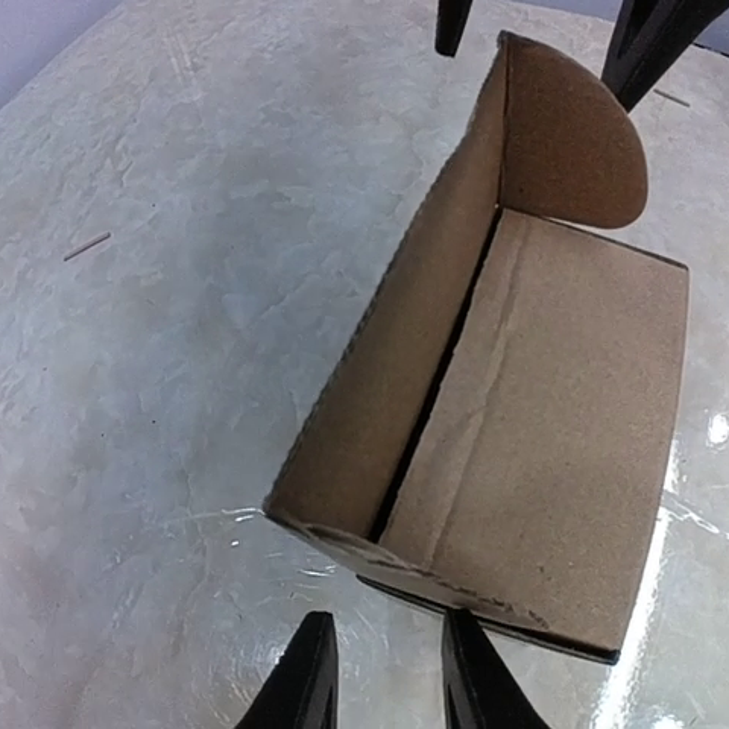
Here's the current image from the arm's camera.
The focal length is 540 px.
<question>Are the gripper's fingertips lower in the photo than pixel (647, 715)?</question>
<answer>no</answer>
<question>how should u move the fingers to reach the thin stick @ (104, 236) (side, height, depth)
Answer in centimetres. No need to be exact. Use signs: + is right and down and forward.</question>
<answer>[-18, -3, 25]</answer>
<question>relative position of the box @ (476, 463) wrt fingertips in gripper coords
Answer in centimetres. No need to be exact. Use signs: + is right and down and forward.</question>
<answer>[2, -2, 3]</answer>
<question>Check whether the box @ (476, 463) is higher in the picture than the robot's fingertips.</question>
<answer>yes</answer>
